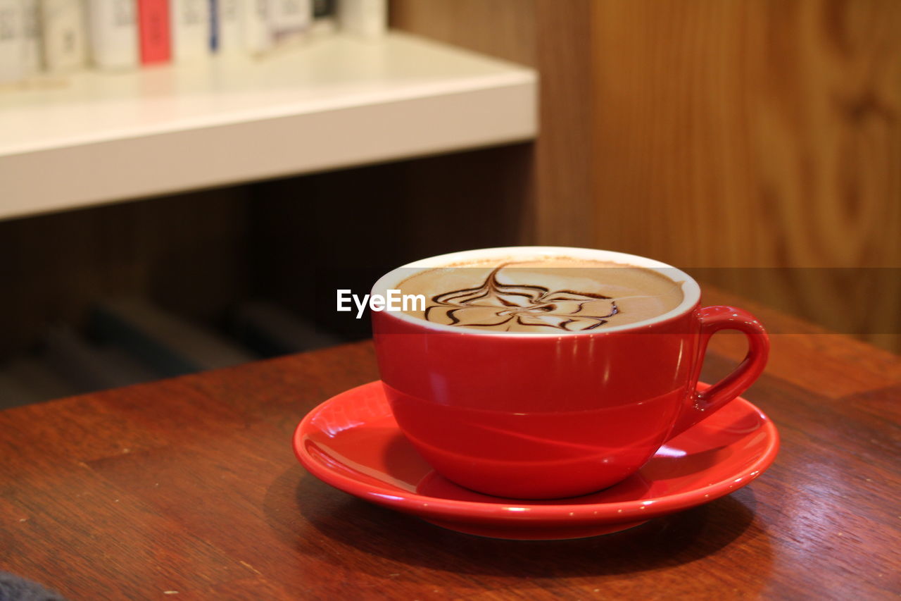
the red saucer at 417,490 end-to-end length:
6 inches
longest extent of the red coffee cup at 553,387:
5 inches
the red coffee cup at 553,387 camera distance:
20 inches
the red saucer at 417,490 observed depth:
21 inches
